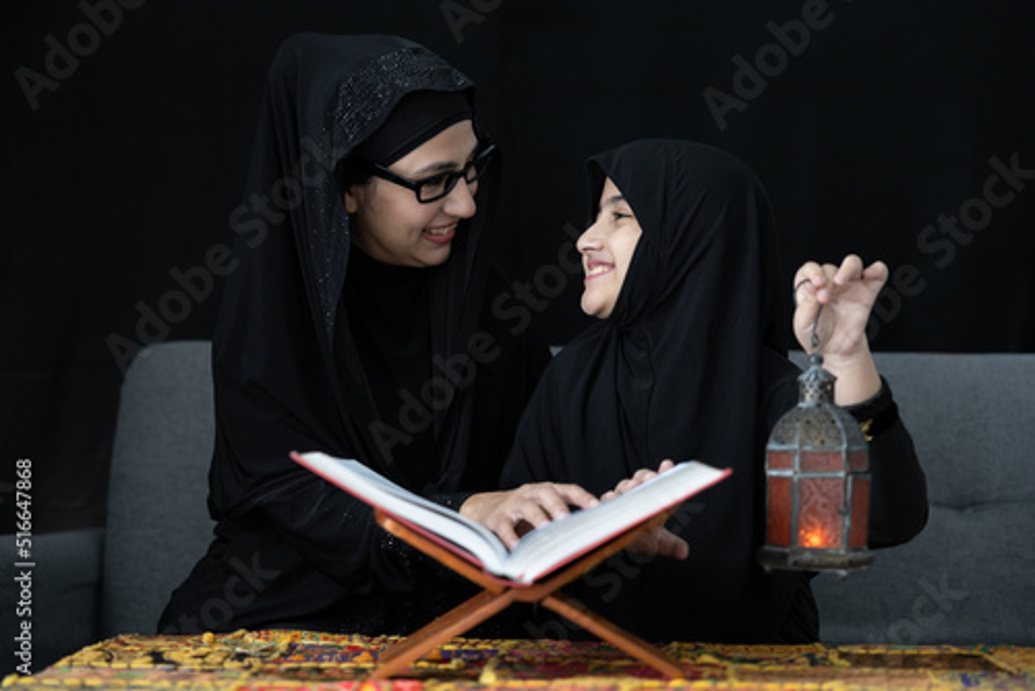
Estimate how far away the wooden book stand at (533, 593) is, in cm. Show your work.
Endpoints: (372, 673), (684, 673)
Actual span ~ 27.5 cm
Span in the image = 684 - 372 = 312 px
Focal length ~ 2520 px
Depth = focal length * actual span / span in the image = 2520 * 27.5 / 312 = 222.1 cm
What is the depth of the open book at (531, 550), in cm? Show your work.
Endpoints: (299, 465), (730, 473)
Actual span ~ 37.9 cm
Span in the image = sqrt((730 - 299)**2 + (473 - 465)**2) = 431 px
Depth = focal length * actual span / span in the image = 2520 * 37.9 / 431 = 221.6 cm
